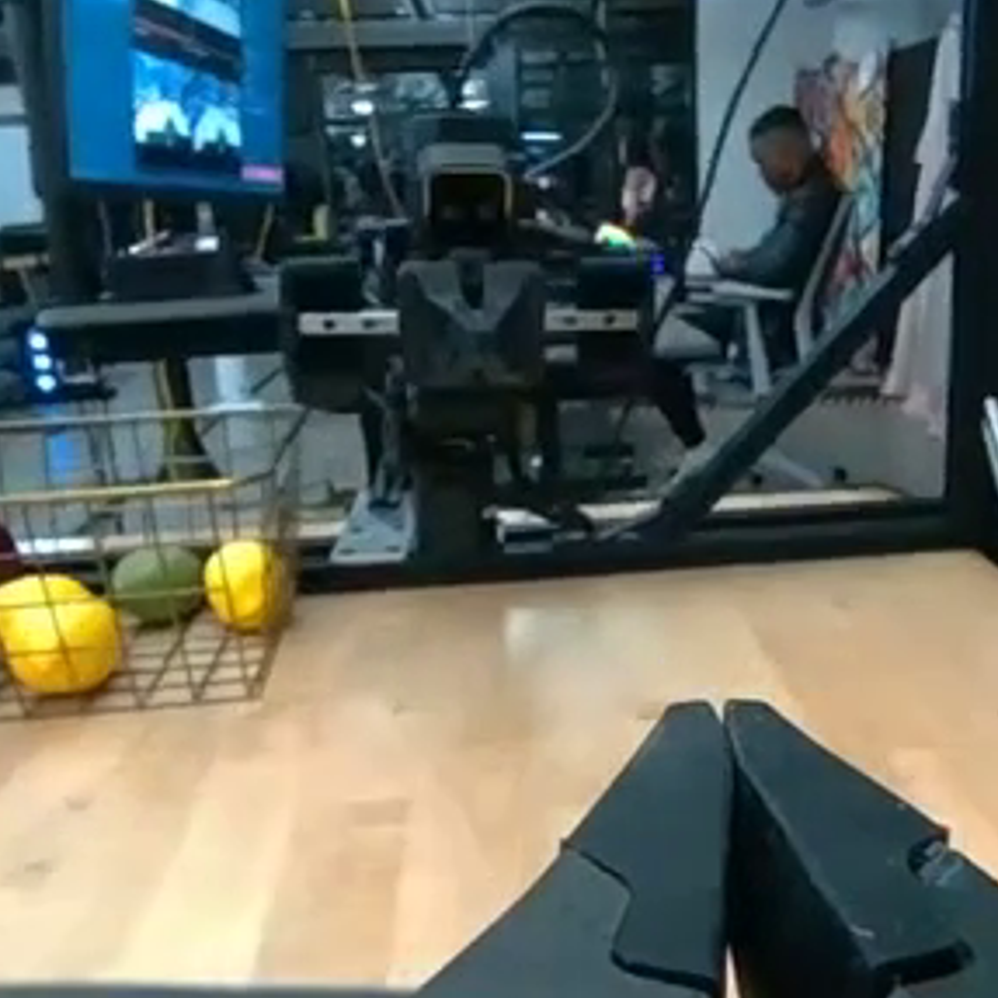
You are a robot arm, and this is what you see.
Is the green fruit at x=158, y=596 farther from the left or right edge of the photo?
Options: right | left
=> right
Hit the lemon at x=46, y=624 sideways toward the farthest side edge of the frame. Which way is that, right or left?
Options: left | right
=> right
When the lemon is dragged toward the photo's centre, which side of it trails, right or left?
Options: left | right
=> left
